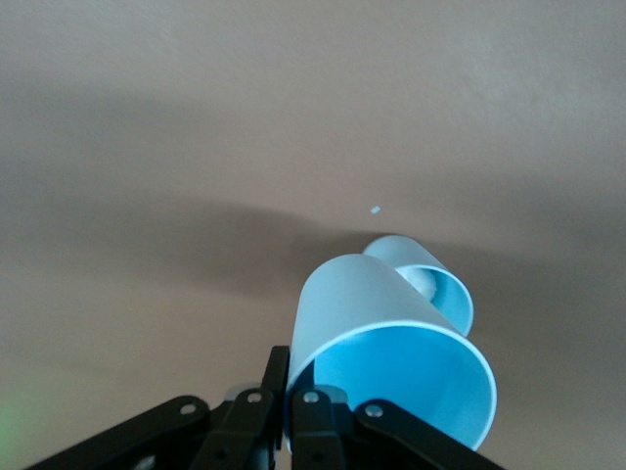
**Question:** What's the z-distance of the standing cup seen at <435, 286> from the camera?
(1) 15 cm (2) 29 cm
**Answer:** (2)

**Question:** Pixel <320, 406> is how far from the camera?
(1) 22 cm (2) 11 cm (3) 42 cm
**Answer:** (2)

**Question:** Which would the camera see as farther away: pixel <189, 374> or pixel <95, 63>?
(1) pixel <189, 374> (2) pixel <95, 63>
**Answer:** (1)

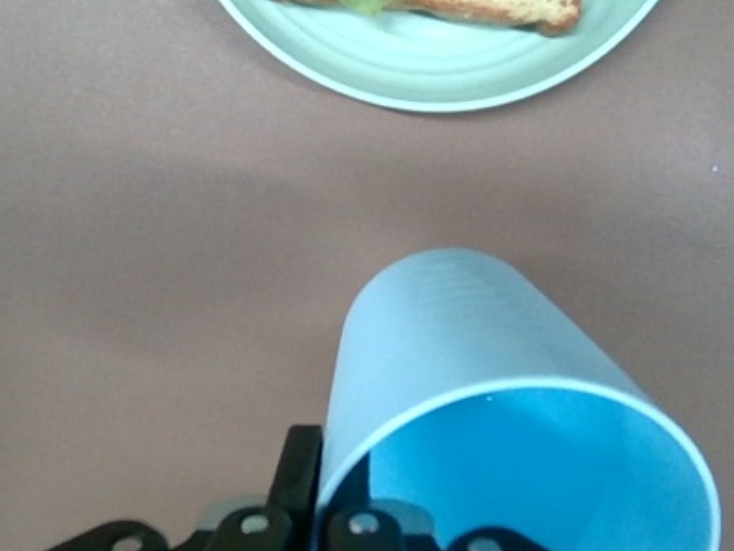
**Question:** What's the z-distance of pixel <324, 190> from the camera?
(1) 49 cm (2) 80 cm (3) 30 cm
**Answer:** (3)

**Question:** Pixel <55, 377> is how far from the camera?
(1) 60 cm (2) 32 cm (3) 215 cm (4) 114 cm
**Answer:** (2)

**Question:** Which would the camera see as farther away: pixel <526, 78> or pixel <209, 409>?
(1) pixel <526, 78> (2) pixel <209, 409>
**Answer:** (2)

